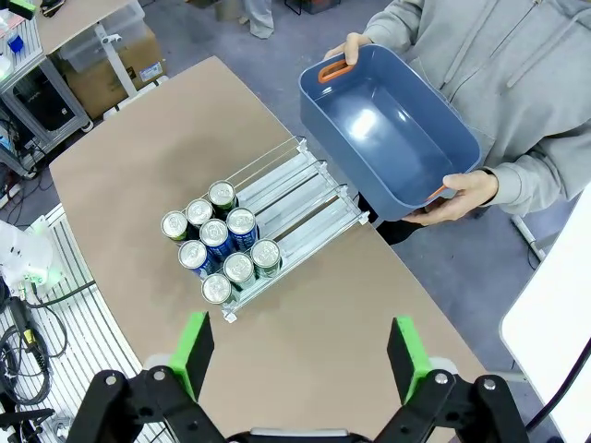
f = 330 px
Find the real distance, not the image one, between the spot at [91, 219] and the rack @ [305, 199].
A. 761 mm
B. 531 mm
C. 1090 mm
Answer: B.
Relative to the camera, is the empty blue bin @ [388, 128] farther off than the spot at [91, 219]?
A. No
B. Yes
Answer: A.
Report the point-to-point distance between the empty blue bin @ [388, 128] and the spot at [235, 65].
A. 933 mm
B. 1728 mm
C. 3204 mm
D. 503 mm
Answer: B.
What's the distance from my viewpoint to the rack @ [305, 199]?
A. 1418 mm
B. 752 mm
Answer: B.
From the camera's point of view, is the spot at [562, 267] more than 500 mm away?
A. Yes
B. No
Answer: A.
